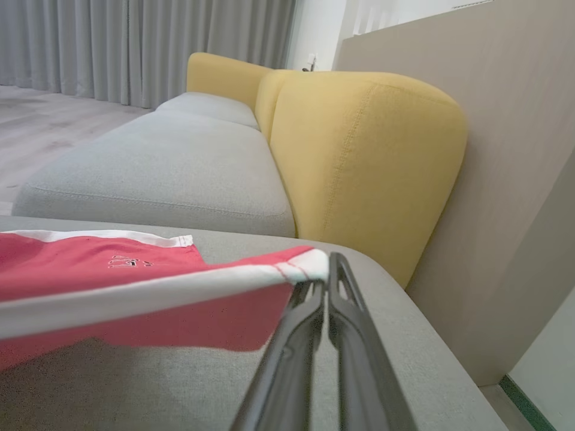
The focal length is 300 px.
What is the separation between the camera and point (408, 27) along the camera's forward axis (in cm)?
98.8

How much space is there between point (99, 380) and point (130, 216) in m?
0.45

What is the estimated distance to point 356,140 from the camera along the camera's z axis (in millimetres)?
585

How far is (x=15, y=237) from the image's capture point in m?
0.32

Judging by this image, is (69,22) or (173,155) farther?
(69,22)

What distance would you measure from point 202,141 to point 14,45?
3372 millimetres

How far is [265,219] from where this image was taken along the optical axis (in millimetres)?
691

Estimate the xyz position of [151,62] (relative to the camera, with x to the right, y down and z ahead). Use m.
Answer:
(-1.379, -1.564, 3.305)

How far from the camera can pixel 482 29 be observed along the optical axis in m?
0.65

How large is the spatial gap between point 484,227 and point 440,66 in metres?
0.49

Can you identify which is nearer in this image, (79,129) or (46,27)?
(79,129)

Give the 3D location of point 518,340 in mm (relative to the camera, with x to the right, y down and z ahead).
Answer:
(559, 301, 626)

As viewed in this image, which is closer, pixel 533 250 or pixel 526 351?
pixel 533 250

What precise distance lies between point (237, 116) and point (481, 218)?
5.414 ft

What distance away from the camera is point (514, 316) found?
1.912ft

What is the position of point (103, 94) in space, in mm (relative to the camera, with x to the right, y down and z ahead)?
(-1885, -1241, 3349)

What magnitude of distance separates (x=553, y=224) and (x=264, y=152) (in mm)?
926

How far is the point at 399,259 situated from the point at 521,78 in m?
0.45

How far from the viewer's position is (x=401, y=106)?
0.57m

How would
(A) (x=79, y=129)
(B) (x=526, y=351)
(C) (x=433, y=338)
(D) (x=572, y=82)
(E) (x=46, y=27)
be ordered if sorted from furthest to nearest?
1. (E) (x=46, y=27)
2. (A) (x=79, y=129)
3. (B) (x=526, y=351)
4. (D) (x=572, y=82)
5. (C) (x=433, y=338)

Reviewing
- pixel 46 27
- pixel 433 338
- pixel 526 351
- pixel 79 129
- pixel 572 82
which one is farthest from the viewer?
pixel 46 27

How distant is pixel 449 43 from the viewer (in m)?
0.77

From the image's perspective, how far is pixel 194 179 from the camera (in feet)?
2.38
